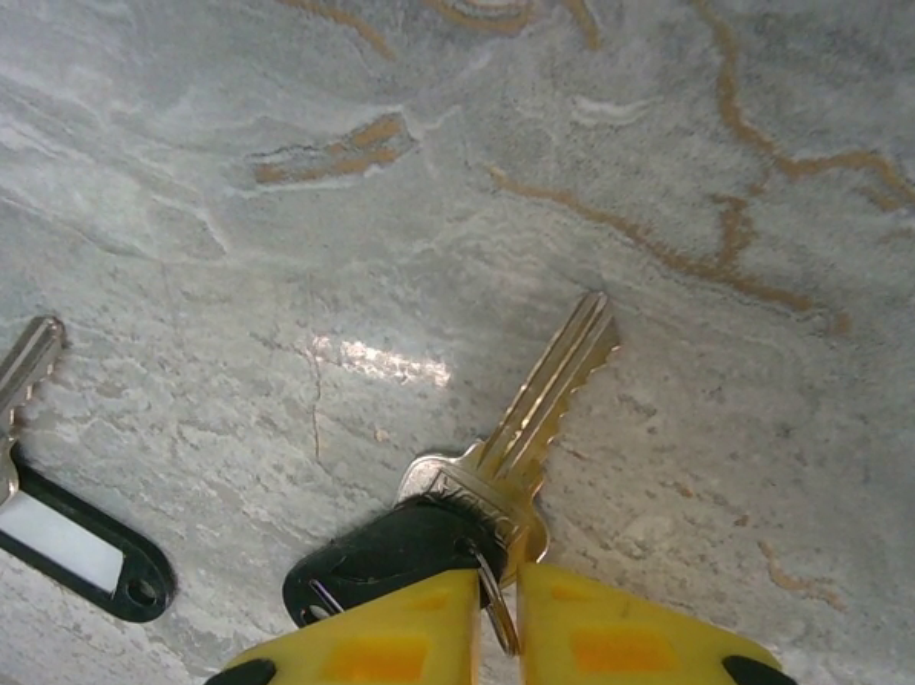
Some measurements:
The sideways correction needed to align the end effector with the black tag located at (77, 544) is 9 centimeters left.
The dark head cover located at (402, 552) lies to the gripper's left.
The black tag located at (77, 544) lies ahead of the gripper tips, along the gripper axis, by 3 centimeters.
